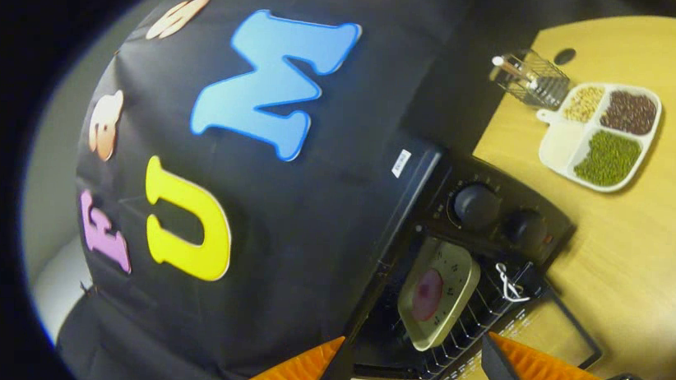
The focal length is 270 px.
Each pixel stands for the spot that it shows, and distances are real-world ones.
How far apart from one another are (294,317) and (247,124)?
1.795ft

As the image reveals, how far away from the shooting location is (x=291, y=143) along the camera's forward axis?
0.499 metres

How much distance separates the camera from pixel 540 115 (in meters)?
0.277

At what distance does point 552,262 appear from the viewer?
0.630ft

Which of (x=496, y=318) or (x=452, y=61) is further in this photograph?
(x=452, y=61)

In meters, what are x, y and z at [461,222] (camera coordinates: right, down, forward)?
(0.090, 0.026, 0.176)

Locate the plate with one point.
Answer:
(437, 291)

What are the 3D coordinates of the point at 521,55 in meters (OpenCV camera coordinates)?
(0.234, -0.239, 0.264)

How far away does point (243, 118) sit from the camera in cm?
49.3

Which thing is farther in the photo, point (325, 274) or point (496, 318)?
point (325, 274)

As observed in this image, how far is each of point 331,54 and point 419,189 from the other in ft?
1.324

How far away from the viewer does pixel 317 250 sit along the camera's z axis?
0.564m

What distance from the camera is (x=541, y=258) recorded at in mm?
186

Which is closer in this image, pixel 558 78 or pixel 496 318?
pixel 496 318

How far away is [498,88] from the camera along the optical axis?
1.388 ft

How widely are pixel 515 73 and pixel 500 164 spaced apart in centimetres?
17.3

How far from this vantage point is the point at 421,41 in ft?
1.360

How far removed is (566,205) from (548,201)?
71 millimetres
